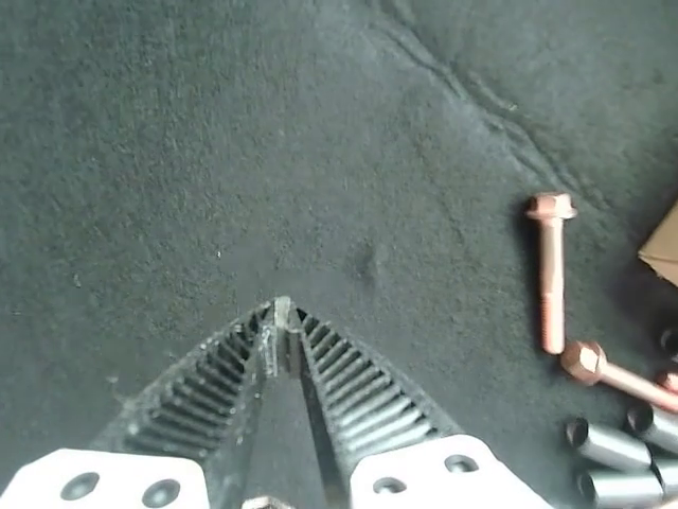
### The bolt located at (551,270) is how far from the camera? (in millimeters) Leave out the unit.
211

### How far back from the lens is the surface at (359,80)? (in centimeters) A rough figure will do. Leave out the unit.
20

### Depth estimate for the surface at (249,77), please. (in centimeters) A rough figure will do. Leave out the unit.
20

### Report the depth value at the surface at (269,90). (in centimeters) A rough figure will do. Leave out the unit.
20

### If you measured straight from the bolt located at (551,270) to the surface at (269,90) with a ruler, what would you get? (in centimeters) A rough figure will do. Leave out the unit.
14

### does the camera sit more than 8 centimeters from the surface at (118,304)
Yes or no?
Yes.

